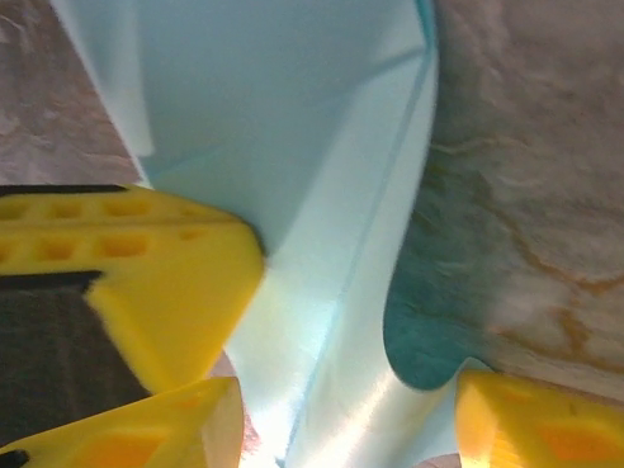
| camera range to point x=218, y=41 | 9.9 cm. |
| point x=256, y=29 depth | 9.1 cm. |
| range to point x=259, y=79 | 9.6 cm. |
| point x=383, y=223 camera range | 9.2 cm. |
